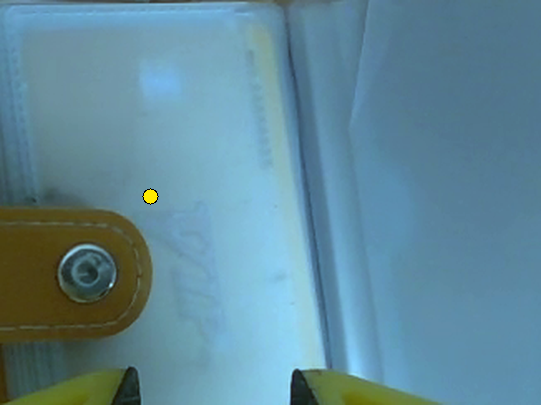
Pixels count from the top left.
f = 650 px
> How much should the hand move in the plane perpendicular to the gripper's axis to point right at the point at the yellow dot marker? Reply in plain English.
In the plane perpendicular to the gripper's axis, the tool must move to align with the point at the yellow dot marker by 12 millimetres to the left and 13 millimetres up.
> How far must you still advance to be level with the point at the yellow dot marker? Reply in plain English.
Looking down the gripper's axis, the fingertips are behind the point at the yellow dot marker by 38 millimetres.
